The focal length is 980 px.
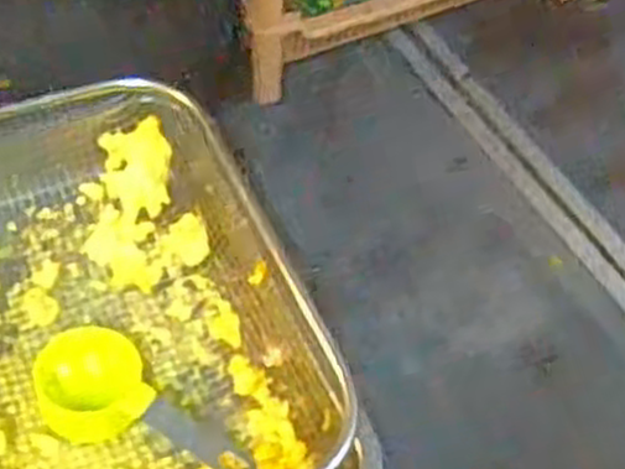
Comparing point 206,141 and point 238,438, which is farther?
point 206,141

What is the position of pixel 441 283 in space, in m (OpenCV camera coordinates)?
(0.078, 0.031, 0.603)

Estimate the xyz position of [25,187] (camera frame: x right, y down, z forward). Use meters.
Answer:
(-0.182, -0.030, 0.621)

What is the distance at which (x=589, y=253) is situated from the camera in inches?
24.20

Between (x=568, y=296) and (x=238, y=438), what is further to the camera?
(x=568, y=296)

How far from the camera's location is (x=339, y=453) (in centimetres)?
47.6

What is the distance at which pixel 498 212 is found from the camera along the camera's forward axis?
0.633 metres

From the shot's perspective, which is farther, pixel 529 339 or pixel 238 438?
pixel 529 339

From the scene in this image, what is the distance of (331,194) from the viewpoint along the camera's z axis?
64.7 cm

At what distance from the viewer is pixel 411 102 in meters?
0.694

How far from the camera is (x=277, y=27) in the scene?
0.641 m

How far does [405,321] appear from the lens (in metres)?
0.583

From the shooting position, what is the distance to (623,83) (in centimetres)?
75.6

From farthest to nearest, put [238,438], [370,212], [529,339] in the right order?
[370,212], [529,339], [238,438]

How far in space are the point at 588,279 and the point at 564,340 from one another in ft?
0.159

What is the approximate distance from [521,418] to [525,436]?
11 mm

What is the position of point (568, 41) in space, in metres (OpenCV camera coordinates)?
(0.197, -0.148, 0.770)

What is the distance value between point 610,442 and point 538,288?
10.6cm

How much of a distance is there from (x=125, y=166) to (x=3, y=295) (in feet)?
0.361

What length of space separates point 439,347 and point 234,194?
0.149 metres

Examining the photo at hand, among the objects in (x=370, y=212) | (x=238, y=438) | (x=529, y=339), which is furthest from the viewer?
(x=370, y=212)

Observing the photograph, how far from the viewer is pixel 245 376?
1.777 ft

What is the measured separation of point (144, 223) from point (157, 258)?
0.027 metres
